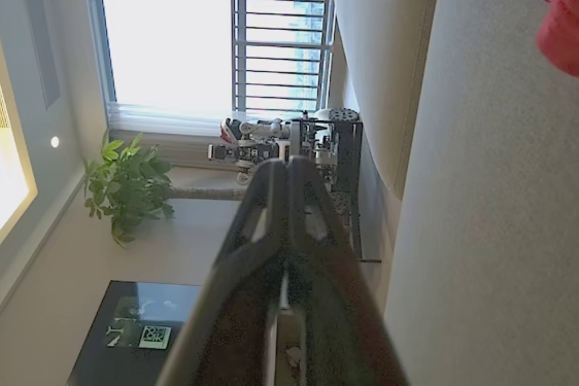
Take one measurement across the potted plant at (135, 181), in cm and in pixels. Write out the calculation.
Real size ≈ 65.5 cm
Edges: (98, 217), (160, 158)
Size in the image = √((160 − 98)² + (217 − 158)²) = 86 px
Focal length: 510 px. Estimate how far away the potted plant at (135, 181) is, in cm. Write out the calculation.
Distance from the camera = focal length × real size / size in the image = 510 × 65.5 / 86 = 388.4 cm
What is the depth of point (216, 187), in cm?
406.1
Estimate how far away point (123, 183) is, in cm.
379.3
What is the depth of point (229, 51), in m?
4.438
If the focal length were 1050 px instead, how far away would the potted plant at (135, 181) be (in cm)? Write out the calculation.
Distance from the camera = focal length × real size / size in the image = 1050 × 65.5 / 86 = 799.7 cm
